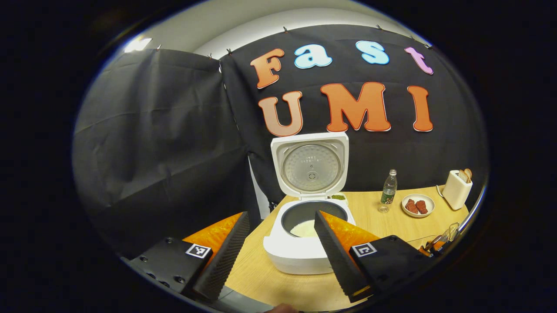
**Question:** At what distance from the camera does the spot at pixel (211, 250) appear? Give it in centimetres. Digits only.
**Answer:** 6.4

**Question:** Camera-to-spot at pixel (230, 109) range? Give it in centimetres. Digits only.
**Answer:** 107.4

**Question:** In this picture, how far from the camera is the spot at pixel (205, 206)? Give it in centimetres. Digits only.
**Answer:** 71.9

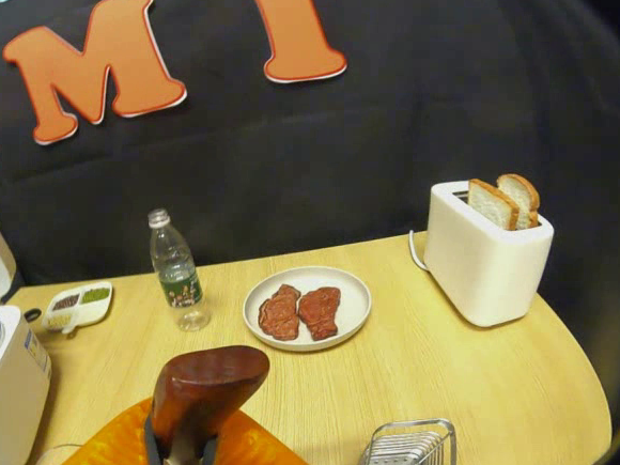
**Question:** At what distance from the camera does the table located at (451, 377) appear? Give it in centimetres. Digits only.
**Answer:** 37.6

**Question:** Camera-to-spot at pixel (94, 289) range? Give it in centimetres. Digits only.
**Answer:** 63.0

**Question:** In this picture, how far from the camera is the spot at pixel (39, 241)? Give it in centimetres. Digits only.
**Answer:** 63.0

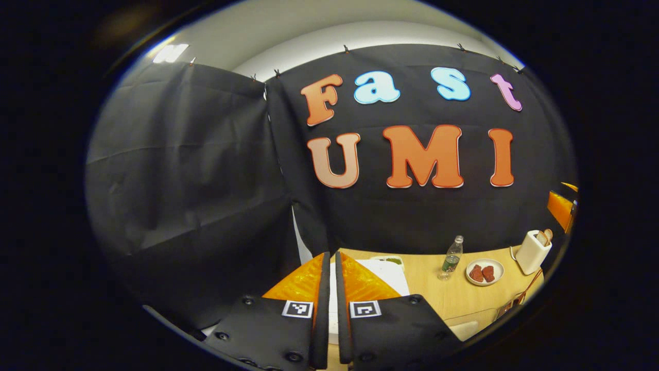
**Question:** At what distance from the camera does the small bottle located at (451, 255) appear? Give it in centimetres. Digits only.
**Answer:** 41.6

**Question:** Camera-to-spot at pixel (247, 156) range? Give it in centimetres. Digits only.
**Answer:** 85.9

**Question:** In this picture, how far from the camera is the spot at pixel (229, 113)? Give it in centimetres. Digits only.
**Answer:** 75.0

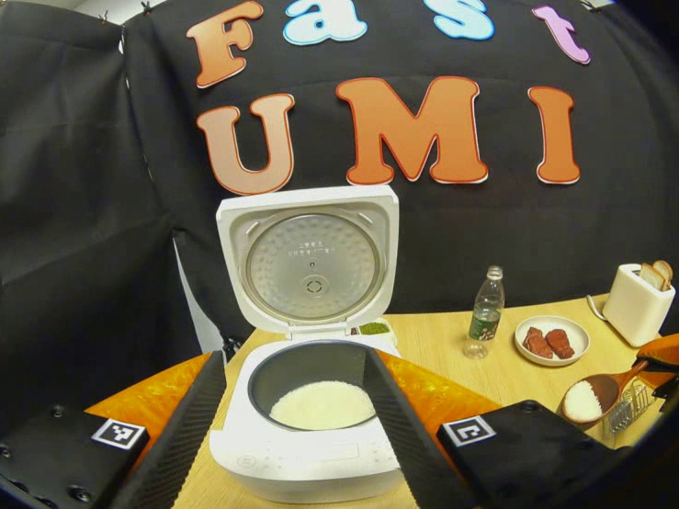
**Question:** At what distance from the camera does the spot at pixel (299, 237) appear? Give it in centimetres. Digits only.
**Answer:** 38.8

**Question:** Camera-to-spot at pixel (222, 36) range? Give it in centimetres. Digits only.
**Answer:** 64.4

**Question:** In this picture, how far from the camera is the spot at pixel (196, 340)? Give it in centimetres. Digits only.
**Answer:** 113.8

